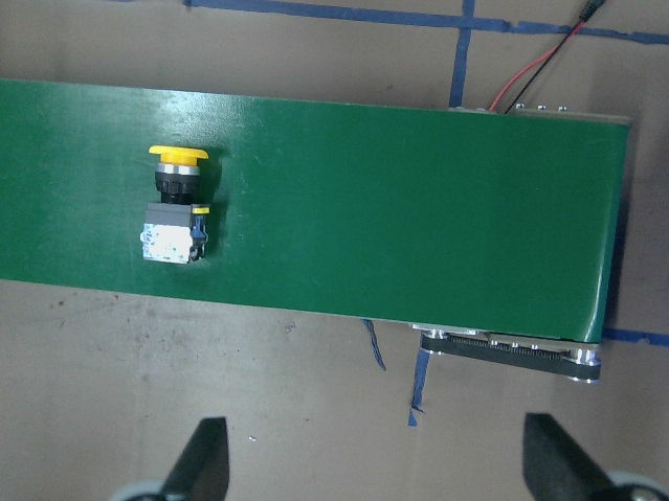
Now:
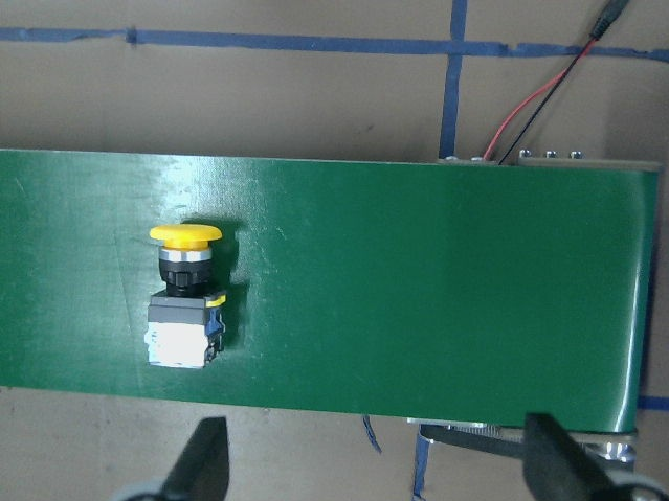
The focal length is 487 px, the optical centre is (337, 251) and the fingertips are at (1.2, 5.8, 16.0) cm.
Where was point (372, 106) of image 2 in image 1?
[391, 68]
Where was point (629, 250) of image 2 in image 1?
[603, 188]
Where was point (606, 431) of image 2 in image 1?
[577, 340]
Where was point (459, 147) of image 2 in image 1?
[465, 107]
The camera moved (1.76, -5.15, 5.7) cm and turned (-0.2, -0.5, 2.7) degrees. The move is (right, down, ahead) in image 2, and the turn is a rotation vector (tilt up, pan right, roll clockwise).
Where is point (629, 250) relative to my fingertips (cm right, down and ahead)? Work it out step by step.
Match in image 1: (603, 188)
Lens distortion: small
Corrected for the turn = (603, 188) rotated by (0.2, 0.5, -2.7) degrees = (605, 173)
Parallax in y = 173 - 250 = -77 px
Pixels from centre = 173 - 251 = -78 px
Depth = (focal length * move down - pixels from centre * move ahead) / parallax = (487 * (-5.15) - (-78) * 5.7) / (-77) = (-2508.05 - (-444.6)) / (-77) = -2063.45 / (-77) = 26.8 cm
Right of the camera = (x - centre x) * depth / focal length = (629 - 337) * 26.8 / 487 = 16.1 cm
Down from the camera = (y - centre y) * depth / focal length = (250 - 251) * 26.8 / 487 = -0.1 cm
From the fingertips = (right, down, depth) - fingertips = (16.1, -0.1, 26.8) - (1.2, 5.8, 16.0) = (14.9, -5.9, 10.8) cm
Between the fingers? no
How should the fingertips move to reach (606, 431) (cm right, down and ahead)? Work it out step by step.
Match in image 1: (577, 340)
Lens distortion: small
Corrected for the turn = (577, 340) rotated by (0.2, 0.5, -2.7) degrees = (586, 327)
Parallax in y = 327 - 431 = -104 px
Pixels from centre = 327 - 251 = 76 px
Depth = (focal length * move down - pixels from centre * move ahead) / parallax = (487 * (-5.15) - 76 * 5.7) / (-104) = (-2508.05 - 433.2) / (-104) = -2941.25 / (-104) = 28.3 cm
Right of the camera = (x - centre x) * depth / focal length = (606 - 337) * 28.3 / 487 = 15.6 cm
Down from the camera = (y - centre y) * depth / focal length = (431 - 251) * 28.3 / 487 = 10.5 cm
From the fingertips = (right, down, depth) - fingertips = (15.6, 10.5, 28.3) - (1.2, 5.8, 16.0) = (14.4, 4.7, 12.3) cm
Between the fingers? no
